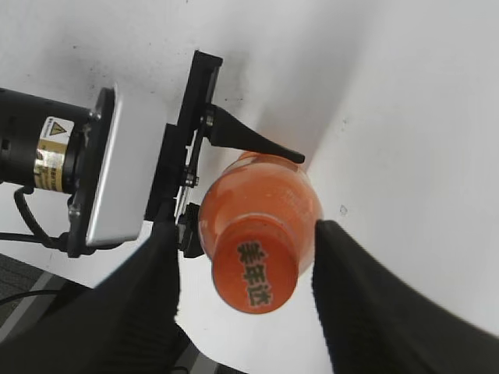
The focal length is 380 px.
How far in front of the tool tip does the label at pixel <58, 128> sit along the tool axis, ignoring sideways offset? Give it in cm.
10.6 centimetres
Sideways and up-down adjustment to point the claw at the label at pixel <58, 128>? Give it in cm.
left by 10.2 centimetres / up by 0.8 centimetres
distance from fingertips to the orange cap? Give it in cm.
1.0 centimetres
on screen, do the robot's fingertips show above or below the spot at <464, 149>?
below
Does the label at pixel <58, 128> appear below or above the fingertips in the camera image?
above
